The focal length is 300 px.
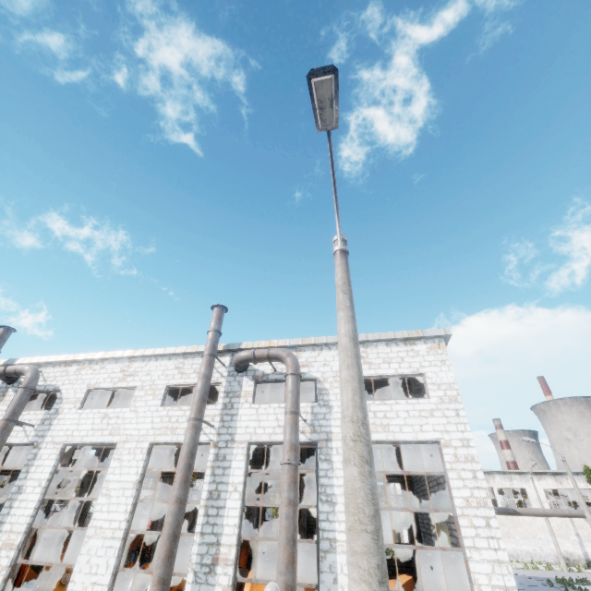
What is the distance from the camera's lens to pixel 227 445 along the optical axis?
479 inches

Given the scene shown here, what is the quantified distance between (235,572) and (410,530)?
64.6 ft

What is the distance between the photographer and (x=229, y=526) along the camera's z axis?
34.6 ft

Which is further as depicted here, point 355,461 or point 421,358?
point 421,358

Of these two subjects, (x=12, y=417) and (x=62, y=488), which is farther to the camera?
(x=62, y=488)

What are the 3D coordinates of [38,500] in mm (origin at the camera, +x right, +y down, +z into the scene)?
(-10845, 8664, 12461)

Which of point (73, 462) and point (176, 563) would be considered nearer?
point (176, 563)

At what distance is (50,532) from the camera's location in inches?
981

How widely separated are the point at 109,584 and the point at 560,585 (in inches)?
1436

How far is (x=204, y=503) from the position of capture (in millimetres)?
11117

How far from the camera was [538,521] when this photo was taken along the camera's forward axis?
126 feet

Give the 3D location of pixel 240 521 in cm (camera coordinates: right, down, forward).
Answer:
(-199, 817, 1069)

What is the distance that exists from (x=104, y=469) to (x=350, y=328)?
46.6 ft

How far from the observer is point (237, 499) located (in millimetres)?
10984

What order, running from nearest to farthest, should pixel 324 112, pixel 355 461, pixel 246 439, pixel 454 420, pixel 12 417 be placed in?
1. pixel 355 461
2. pixel 324 112
3. pixel 454 420
4. pixel 246 439
5. pixel 12 417

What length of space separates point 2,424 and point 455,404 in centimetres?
1973

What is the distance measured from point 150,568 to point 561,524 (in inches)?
1971

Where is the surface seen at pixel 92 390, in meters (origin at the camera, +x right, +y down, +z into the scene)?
(-10.42, 4.87, 15.20)

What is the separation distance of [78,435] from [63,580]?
29.7 ft

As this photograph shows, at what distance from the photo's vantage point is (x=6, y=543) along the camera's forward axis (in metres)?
11.7

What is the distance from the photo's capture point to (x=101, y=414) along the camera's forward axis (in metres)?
14.2

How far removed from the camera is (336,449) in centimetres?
1127

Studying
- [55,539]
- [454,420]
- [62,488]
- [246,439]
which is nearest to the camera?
[454,420]
